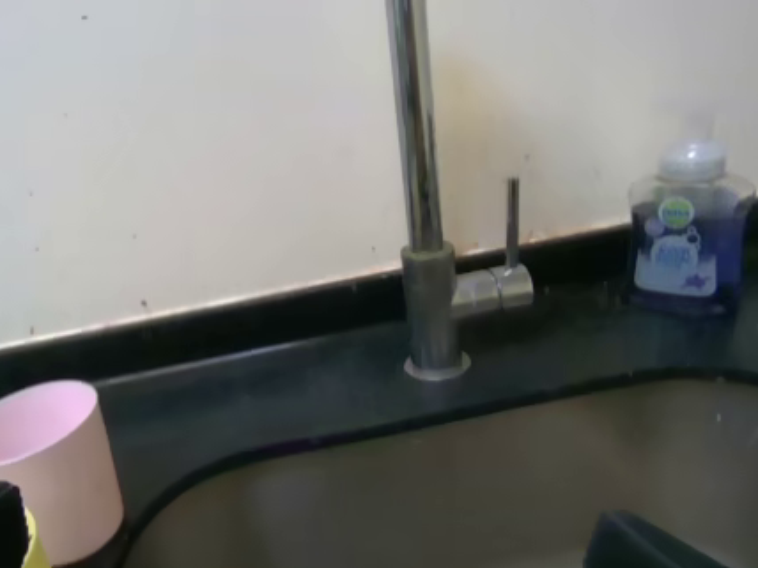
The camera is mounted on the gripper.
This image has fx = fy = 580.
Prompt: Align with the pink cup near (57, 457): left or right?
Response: left

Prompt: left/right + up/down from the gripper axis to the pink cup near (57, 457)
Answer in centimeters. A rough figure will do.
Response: left: 13 centimeters; down: 12 centimeters

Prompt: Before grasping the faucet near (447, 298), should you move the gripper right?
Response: yes

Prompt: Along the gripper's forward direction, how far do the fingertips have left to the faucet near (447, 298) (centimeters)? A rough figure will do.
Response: about 29 centimeters

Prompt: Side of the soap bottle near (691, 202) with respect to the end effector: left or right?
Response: right

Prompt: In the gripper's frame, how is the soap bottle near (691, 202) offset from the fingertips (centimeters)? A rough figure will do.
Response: right: 27 centimeters; down: 4 centimeters; forward: 34 centimeters

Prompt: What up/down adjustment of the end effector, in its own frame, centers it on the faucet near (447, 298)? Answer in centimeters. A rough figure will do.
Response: down: 10 centimeters

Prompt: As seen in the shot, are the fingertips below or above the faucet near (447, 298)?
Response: below

